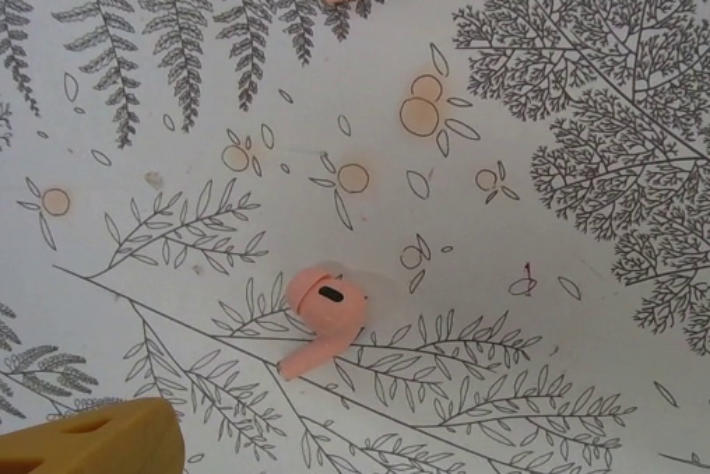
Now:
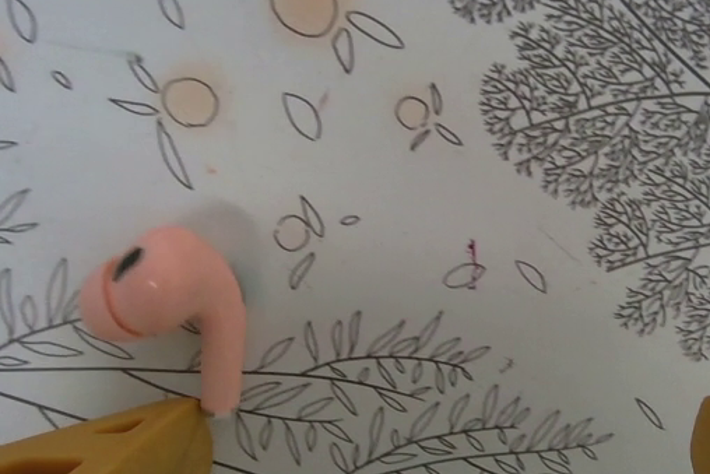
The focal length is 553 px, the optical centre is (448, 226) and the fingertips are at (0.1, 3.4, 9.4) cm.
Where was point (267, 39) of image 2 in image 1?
[398, 139]
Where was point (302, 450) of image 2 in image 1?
[415, 402]
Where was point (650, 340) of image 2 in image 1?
[662, 337]
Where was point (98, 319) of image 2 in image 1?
[298, 309]
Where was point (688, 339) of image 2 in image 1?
[693, 337]
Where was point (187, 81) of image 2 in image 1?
[352, 166]
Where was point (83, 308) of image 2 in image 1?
[290, 302]
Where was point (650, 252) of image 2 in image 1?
[658, 272]
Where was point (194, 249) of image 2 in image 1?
[353, 268]
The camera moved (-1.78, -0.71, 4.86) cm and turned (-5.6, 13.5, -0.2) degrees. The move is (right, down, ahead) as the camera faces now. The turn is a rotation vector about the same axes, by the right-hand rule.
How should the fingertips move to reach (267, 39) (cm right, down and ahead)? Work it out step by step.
In image 1: (398, 139)
Lens distortion: small
Without the rotation = (398, 139) rotated by (5.6, -13.5, 0.2) degrees = (259, 76)
Disparity in y = 76 − 39 = 37 px
Pixels from centre = 76 − 226 = -150 px
Depth = (focal length × move down − pixels from centre × move ahead) ÷ disparity = (553 × (-0.71) − (-150) × 4.86) ÷ 37 = (-392.63 − (-729)) ÷ 37 = 336.37 ÷ 37 = 9.1 cm
Right of the camera = (x − centre x) × depth ÷ focal length = (267 − 448) × 9.1 ÷ 553 = -3.0 cm
Down from the camera = (y − centre y) × depth ÷ focal length = (39 − 226) × 9.1 ÷ 553 = -3.1 cm
From the fingertips = (right, down, depth) − fingertips = (-3.0, -3.1, 9.1) − (0.1, 3.4, 9.4) = (-3.1, -6.5, -0.3) cm
Between the fingers? no
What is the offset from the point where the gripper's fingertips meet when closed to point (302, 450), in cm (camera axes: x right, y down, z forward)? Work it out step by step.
In image 1: (415, 402)
Lens distortion: small
Without the rotation = (415, 402) rotated by (5.6, -13.5, 0.2) degrees = (282, 350)
Disparity in y = 350 − 450 = -100 px
Pixels from centre = 350 − 226 = 124 px
Depth = (focal length × move down − pixels from centre × move ahead) ÷ disparity = (553 × (-0.71) − 124 × 4.86) ÷ (-100) = (-392.63 − 602.64) ÷ (-100) = -995.27 ÷ (-100) = 10.0 cm
Right of the camera = (x − centre x) × depth ÷ focal length = (302 − 448) × 10.0 ÷ 553 = -2.6 cm
Down from the camera = (y − centre y) × depth ÷ focal length = (450 − 226) × 10.0 ÷ 553 = 4.1 cm
From the fingertips = (right, down, depth) − fingertips = (-2.6, 4.1, 10.0) − (0.1, 3.4, 9.4) = (-2.7, 0.7, 0.6) cm
Between the fingers? maybe
